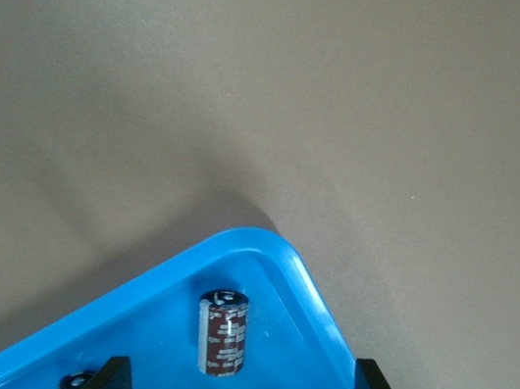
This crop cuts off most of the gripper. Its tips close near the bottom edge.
[request] Where does the capacitor at (223, 332) sit laterally compared with the fingertips?
[reply] Estimate: 15 mm to the left.
[request] How far is it, along the gripper's heading, from the fingertips to the capacitor at (223, 332)?
[reply] 57 mm more.
